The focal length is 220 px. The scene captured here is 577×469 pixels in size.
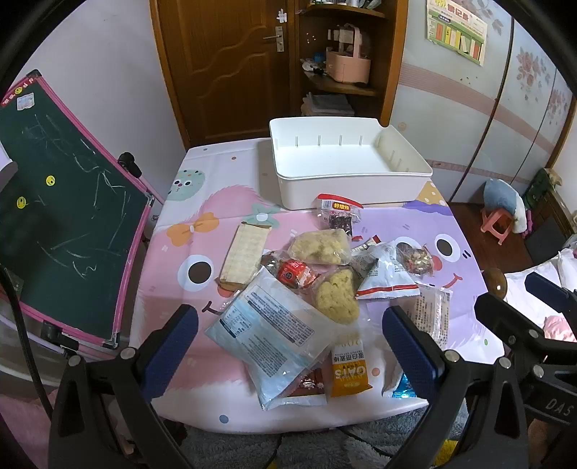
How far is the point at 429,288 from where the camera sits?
0.890 feet

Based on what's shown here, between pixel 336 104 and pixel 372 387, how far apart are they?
1.407 metres

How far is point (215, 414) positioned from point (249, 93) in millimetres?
1648

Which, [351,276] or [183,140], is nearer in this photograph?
[351,276]

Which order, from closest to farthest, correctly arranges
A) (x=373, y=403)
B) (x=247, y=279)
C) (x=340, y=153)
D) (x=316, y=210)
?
(x=373, y=403), (x=247, y=279), (x=316, y=210), (x=340, y=153)

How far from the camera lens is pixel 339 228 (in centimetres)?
34.4

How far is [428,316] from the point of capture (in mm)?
247

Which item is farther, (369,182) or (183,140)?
(183,140)

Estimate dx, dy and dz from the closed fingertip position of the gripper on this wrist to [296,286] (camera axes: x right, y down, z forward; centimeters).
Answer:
(1.4, 2.3, 17.2)

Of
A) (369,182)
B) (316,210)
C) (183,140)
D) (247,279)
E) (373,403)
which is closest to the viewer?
(373,403)

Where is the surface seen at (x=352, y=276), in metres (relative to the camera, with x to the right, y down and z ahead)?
(0.093, 0.045, 0.304)

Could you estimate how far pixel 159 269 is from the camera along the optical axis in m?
0.349

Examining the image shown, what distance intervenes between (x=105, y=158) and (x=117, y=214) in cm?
18.6

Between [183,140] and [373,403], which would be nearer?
[373,403]

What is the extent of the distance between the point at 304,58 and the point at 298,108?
382mm

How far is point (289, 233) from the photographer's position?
0.386 m

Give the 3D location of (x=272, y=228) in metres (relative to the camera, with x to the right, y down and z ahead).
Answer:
(-0.026, -0.028, 0.393)

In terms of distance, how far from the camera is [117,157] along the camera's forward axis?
0.762m

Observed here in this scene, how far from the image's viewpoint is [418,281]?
1.060 ft

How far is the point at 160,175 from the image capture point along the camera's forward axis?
3.948ft

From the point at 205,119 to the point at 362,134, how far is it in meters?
1.340

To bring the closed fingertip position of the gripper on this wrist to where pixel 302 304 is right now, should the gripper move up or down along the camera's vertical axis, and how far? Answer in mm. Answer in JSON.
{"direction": "down", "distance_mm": 39}

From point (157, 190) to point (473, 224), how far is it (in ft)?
7.423

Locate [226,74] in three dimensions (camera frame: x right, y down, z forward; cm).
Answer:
(-40.2, -113.0, 111.5)

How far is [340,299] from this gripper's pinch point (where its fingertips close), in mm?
164

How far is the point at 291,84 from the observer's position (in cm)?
120.2

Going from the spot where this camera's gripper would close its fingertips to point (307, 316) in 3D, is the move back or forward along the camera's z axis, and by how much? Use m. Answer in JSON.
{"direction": "forward", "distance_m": 0.122}
